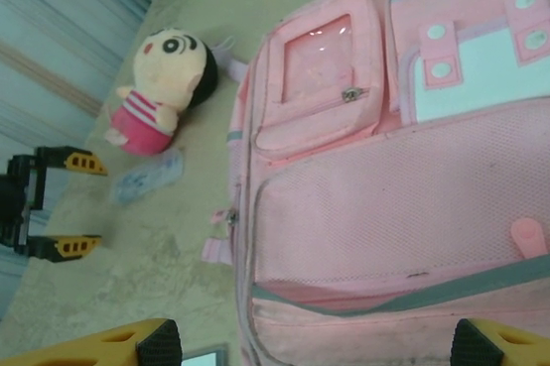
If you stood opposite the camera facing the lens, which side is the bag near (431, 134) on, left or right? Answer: Left.
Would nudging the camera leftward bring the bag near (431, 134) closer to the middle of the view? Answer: No.
